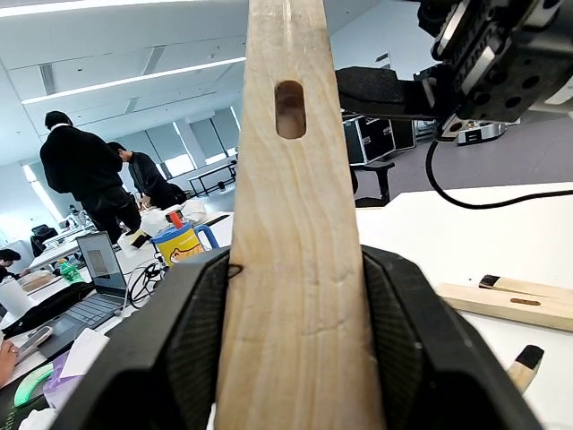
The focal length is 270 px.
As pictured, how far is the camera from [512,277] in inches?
16.01

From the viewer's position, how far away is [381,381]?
0.070 meters

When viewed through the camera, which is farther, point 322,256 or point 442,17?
point 442,17

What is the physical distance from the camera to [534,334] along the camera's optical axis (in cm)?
31.5

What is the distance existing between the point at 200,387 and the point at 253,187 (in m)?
0.059

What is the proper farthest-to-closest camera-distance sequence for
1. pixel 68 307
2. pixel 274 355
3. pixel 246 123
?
pixel 68 307 > pixel 246 123 > pixel 274 355

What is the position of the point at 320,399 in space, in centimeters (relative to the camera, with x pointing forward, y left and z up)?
(6.7, -0.7, -4.1)

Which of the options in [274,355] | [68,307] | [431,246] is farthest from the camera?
[68,307]

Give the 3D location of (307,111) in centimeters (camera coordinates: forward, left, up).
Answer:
(10.2, -0.6, 4.6)

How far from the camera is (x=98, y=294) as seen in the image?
1027 mm

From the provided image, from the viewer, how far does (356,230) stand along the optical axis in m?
0.085

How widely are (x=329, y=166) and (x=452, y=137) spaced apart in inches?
4.24

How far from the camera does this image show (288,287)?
78 mm

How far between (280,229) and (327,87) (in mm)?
63

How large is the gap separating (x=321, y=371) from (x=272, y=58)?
116mm

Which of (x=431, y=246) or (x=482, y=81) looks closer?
(x=482, y=81)

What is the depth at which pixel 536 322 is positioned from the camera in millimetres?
321

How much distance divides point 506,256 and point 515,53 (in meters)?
0.449

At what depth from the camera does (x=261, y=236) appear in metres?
0.084

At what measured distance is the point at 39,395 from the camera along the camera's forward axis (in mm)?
550

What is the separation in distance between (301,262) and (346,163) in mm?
39

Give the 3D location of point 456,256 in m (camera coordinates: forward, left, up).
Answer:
(0.496, -0.299, -0.040)

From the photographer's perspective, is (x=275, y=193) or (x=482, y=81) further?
(x=482, y=81)
